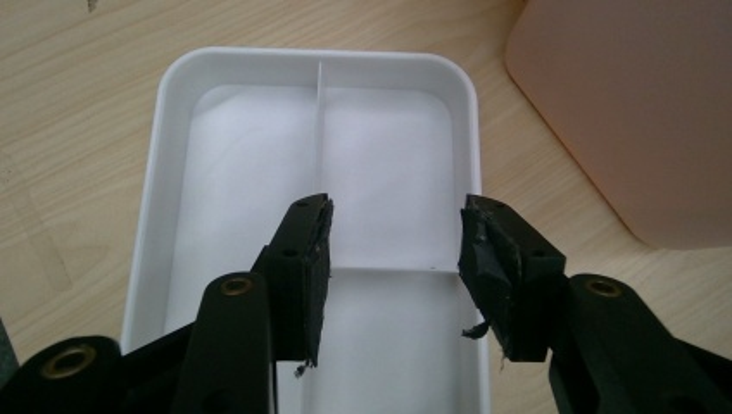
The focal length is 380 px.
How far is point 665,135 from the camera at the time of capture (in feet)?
0.496

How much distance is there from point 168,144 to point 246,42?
80 mm

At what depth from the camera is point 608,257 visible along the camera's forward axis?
0.656ft

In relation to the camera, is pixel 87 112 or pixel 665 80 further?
pixel 87 112

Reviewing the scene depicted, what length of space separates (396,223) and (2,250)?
0.208m

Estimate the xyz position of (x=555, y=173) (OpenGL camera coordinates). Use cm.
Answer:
(10.6, 1.9, -21.0)

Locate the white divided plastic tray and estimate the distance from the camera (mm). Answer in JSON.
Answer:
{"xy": [258, 156], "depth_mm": 209}

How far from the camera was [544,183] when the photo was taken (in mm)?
208

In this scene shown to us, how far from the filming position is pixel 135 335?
6.57 inches

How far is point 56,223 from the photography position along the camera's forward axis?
199 millimetres

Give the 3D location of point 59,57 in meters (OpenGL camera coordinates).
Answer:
(-0.181, 0.088, -0.220)

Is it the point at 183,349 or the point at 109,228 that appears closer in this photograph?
the point at 183,349

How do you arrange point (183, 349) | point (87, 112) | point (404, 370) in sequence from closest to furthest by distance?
point (183, 349) < point (404, 370) < point (87, 112)

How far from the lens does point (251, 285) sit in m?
0.072

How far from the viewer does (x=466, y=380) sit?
0.571ft

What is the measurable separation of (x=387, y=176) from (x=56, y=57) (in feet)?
0.683

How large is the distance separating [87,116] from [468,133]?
0.698ft

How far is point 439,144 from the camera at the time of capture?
0.212m
